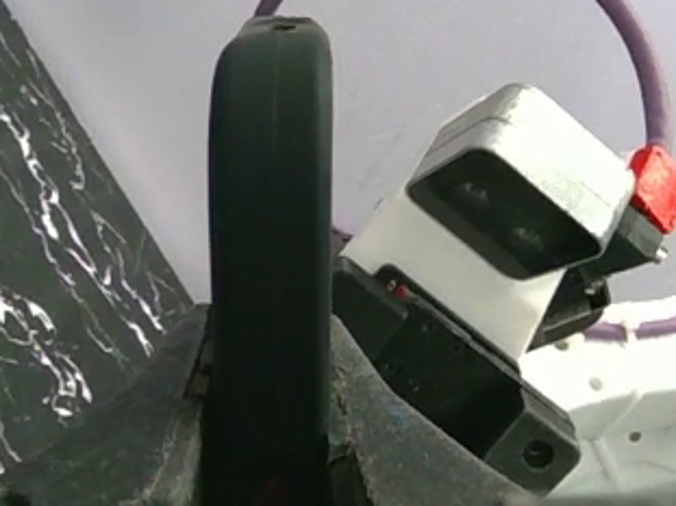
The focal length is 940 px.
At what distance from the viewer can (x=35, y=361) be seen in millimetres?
597

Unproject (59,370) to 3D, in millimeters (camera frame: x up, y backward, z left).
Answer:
(-77, -614, 185)

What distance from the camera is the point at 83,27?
83.4 centimetres

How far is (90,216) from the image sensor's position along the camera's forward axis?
2.460ft

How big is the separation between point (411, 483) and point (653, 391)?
1.213 feet

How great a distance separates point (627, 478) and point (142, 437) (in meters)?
0.50

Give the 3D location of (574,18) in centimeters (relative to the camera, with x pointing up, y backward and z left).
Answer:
(18.9, -76.1, -18.9)

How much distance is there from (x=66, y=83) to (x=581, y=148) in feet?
2.22

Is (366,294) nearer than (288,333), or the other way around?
(288,333)

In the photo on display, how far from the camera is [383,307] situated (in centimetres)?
23.2

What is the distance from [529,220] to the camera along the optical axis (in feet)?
0.77

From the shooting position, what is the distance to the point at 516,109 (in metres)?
0.23

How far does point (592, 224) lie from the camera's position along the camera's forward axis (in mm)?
224

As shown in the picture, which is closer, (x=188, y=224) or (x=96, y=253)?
(x=96, y=253)

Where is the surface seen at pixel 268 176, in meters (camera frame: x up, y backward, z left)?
(0.008, -0.092, 0.007)

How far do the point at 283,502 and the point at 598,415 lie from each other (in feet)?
1.16

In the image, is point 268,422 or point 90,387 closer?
point 268,422

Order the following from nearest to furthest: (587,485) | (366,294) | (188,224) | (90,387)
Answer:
(366,294), (587,485), (90,387), (188,224)

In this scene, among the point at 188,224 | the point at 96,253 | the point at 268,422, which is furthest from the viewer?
the point at 188,224

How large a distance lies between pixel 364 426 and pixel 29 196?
632mm

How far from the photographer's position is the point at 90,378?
64.2cm

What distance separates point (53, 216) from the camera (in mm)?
699

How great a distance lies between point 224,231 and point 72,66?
78.8 centimetres
